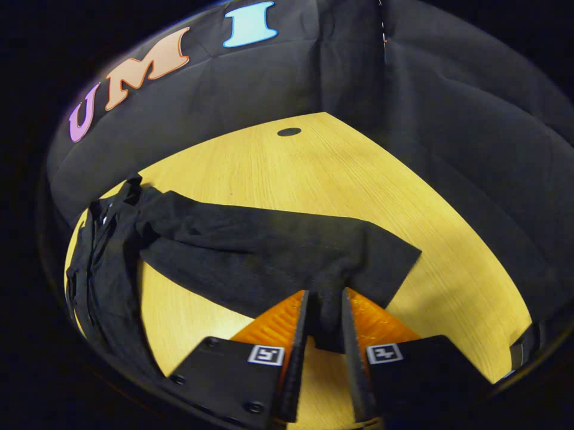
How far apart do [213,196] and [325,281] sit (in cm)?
21.1

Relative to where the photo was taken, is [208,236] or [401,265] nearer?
[401,265]

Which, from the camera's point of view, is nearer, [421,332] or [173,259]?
[421,332]

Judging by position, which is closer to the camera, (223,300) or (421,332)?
(421,332)

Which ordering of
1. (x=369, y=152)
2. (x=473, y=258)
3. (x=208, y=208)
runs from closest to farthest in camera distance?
(x=473, y=258) < (x=208, y=208) < (x=369, y=152)

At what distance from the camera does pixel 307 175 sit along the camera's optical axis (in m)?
0.266

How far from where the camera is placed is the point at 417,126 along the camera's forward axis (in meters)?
0.552

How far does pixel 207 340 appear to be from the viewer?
0.065 metres

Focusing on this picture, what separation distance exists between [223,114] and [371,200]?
0.615 m

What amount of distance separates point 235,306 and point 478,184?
2.251ft

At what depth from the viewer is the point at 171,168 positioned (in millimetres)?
421

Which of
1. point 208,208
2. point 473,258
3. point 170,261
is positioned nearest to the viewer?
point 473,258

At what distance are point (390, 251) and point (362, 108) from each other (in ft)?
2.490

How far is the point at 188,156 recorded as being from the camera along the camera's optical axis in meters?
0.456

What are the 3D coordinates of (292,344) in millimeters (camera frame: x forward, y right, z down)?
(70, 0, 65)

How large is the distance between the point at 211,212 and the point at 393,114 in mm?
800

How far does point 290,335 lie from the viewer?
0.077 meters

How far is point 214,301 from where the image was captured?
151mm

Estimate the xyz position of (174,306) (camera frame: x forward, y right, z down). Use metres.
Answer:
(0.152, -0.117, 0.096)

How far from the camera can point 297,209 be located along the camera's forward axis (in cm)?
21.7

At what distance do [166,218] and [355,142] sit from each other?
34.8 cm

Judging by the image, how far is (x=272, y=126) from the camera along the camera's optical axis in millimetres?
497

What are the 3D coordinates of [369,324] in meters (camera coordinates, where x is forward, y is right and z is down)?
(0.080, 0.041, 0.064)
